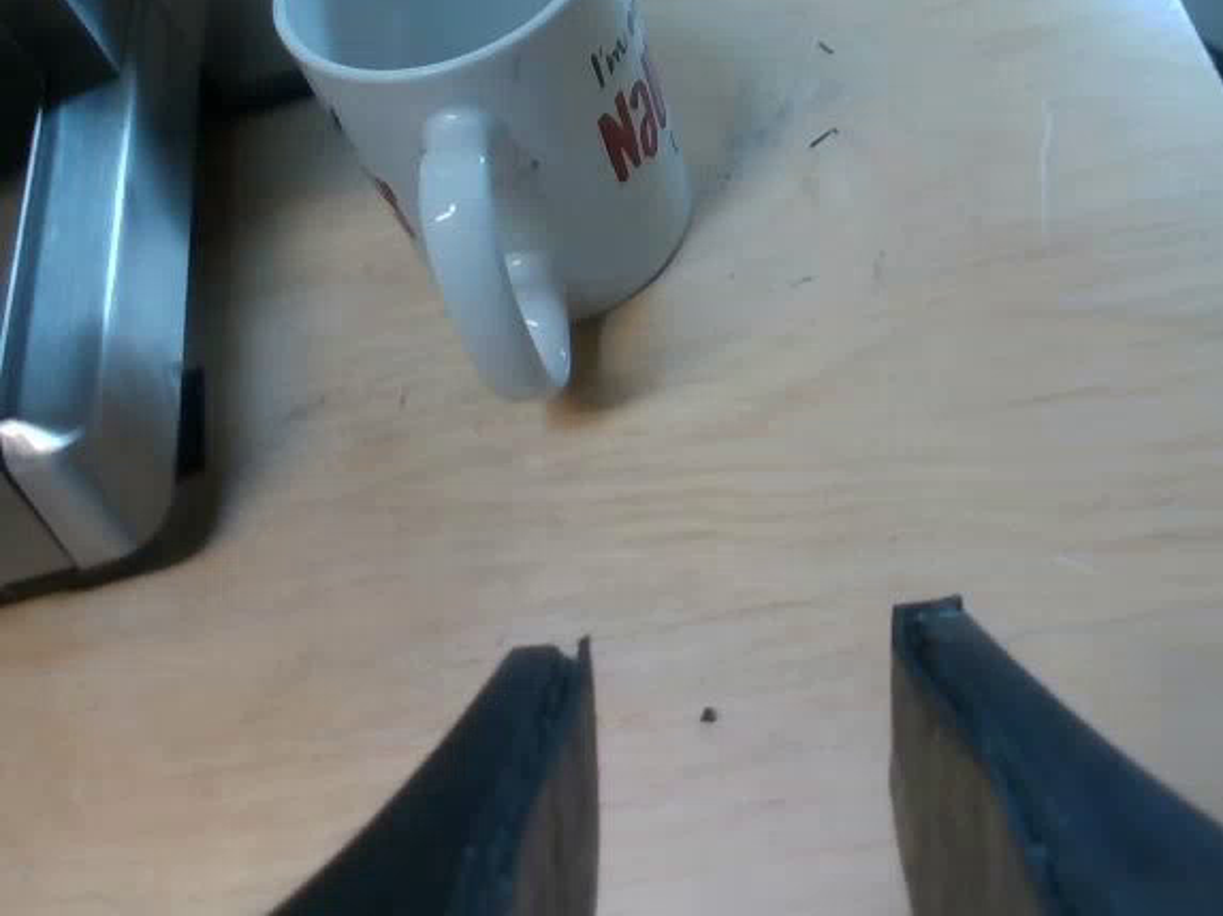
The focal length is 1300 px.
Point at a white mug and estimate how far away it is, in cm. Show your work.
Position in the image: (498, 105)
Edge pixels: (379, 183), (641, 26)
Size in the image = √((641 − 379)² + (183 − 26)²) = 305 px
Real size ≈ 7.2 cm
Distance from the camera = focal length × real size / size in the image = 1300 × 7.2 / 305 = 30.7 cm
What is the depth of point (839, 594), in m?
0.291
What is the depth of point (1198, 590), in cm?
27.4
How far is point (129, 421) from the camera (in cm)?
31.5
